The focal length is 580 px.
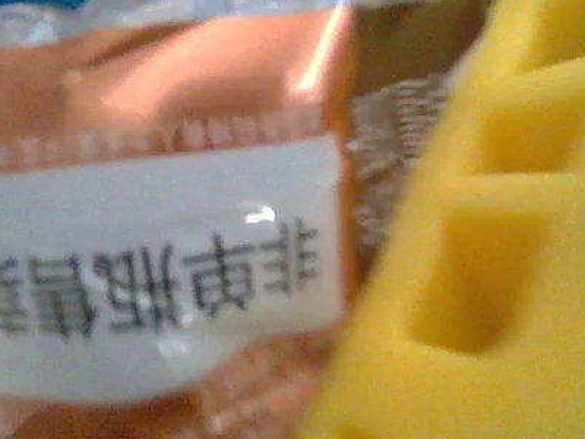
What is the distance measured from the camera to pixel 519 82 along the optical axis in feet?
0.155

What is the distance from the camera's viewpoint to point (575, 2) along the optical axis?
4.8cm

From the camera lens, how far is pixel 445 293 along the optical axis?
4.9cm

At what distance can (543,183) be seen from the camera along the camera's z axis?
0.132 feet

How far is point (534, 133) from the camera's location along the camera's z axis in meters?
0.045

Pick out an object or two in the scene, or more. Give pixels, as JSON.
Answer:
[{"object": "label", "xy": [142, 261]}]

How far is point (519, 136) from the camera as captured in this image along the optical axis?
4.6 centimetres

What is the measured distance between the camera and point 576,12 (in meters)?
0.048

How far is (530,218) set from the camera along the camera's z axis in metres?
0.040
